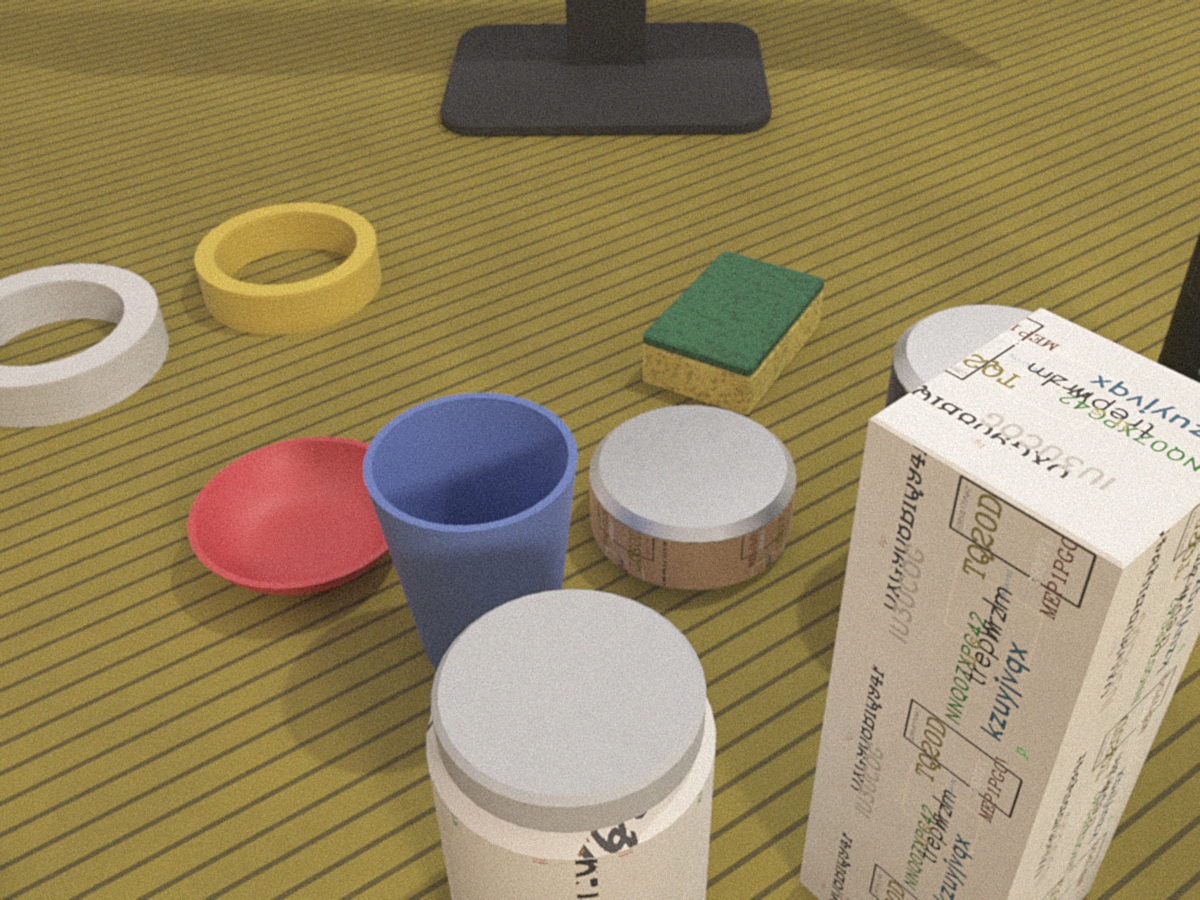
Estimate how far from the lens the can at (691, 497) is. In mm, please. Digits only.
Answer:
502
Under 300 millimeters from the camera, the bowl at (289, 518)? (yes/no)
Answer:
no
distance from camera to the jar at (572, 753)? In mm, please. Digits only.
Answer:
318
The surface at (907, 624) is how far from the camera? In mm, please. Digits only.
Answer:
309
